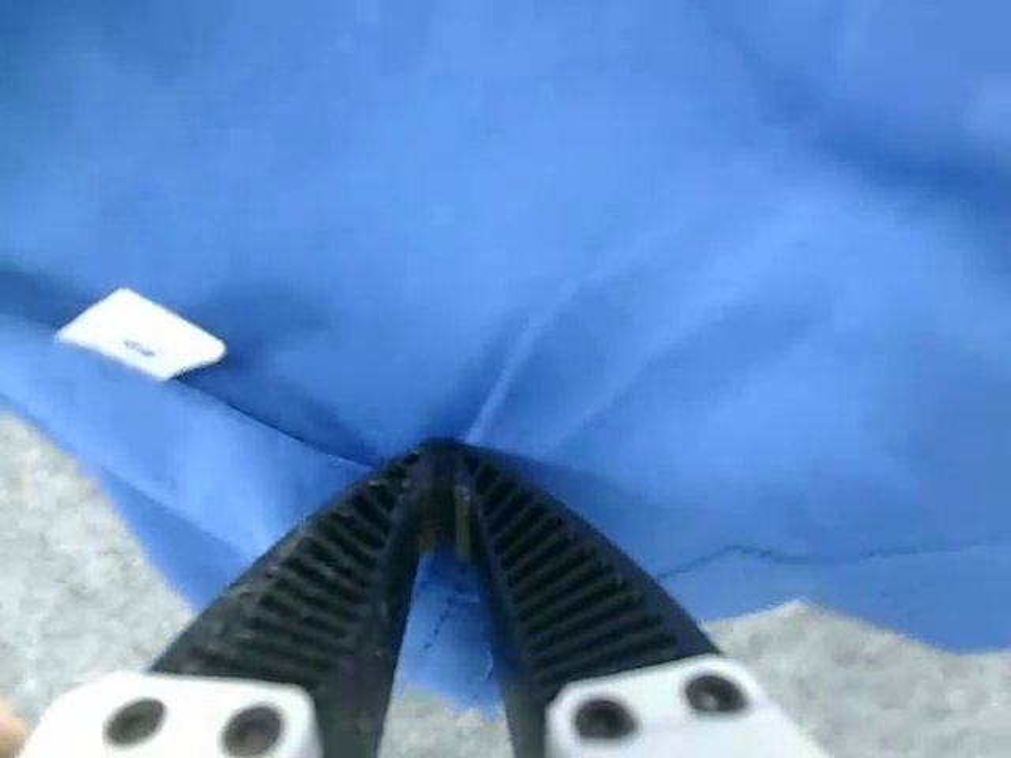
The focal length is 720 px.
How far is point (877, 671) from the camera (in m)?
0.160
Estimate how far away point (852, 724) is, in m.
0.170
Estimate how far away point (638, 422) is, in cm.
12.8
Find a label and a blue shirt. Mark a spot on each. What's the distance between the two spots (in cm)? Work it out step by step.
Label: pixel (139, 335), depth: about 12.7 cm
Blue shirt: pixel (632, 204), depth: about 11.6 cm
Gap in the image plane: about 8.7 cm
Depth gap = 12.7 - 11.6 = 1.1 cm
Straight-line distance = sqrt(gap in the image plane^2 + depth gap^2) = sqrt(8.7^2 + 1.1^2) = 8.8 cm
